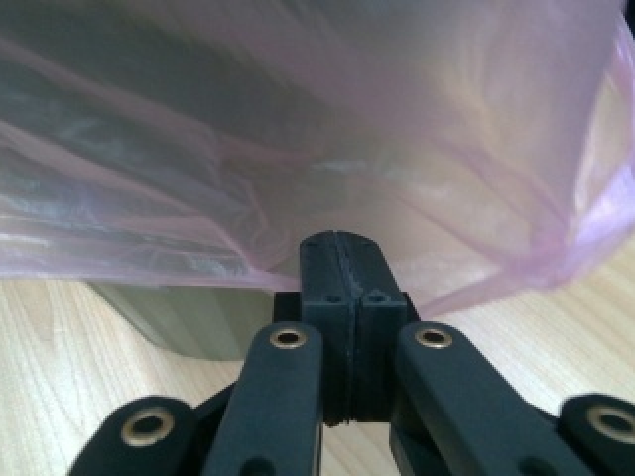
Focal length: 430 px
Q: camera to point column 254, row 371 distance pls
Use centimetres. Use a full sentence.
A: In this image, the depth of point column 254, row 371 is roughly 6.4 centimetres.
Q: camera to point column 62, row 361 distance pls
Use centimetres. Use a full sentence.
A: In this image, the depth of point column 62, row 361 is roughly 20.1 centimetres.
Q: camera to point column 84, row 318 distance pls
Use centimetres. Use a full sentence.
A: In this image, the depth of point column 84, row 318 is roughly 21.6 centimetres.
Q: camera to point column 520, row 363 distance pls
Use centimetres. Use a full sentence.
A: In this image, the depth of point column 520, row 363 is roughly 20.1 centimetres.
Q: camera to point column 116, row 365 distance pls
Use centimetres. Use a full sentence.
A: In this image, the depth of point column 116, row 365 is roughly 20.0 centimetres.
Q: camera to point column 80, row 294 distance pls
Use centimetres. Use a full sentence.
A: In this image, the depth of point column 80, row 294 is roughly 22.4 centimetres.
